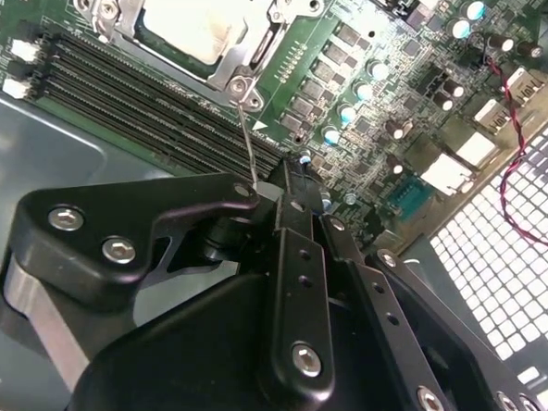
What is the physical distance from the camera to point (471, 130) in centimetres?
18.4

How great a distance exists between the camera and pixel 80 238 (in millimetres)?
68

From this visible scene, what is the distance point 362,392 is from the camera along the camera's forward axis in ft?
0.230

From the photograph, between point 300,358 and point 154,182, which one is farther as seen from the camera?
point 154,182

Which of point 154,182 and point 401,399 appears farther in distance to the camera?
point 154,182

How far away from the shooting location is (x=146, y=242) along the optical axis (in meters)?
0.075

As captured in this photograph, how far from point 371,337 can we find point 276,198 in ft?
0.198

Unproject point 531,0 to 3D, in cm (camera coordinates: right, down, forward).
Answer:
(12.4, -9.9, 17.5)

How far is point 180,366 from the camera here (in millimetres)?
59

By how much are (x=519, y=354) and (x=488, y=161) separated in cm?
9.4

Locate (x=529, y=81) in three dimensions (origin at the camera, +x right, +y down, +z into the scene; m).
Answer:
(0.126, -0.061, 0.180)

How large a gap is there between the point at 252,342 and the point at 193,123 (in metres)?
0.155

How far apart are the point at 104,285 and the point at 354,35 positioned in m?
0.163

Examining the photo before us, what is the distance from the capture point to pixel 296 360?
0.062 m

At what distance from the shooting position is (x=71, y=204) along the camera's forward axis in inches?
2.90

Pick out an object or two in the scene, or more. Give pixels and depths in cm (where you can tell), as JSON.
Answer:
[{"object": "cpu", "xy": [195, 16], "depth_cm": 16.7}, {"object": "wire lever", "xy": [246, 135]}]

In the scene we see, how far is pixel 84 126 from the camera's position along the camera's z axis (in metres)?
0.200

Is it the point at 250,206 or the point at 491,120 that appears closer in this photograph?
the point at 250,206
